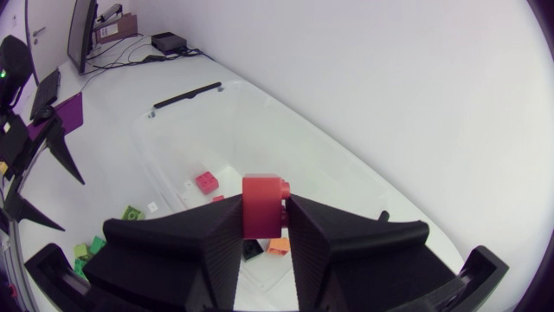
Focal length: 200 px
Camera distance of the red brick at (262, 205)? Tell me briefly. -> Approximately 9.5 centimeters.
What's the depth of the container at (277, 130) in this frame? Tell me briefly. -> The camera is 28.1 centimeters from the container at (277, 130).
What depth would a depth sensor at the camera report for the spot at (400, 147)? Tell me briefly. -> About 41.5 centimeters from the camera.
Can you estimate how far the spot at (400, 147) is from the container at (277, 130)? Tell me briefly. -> It's about 34.5 centimeters.
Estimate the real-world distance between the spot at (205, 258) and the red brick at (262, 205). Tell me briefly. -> I get 5.6 centimeters.
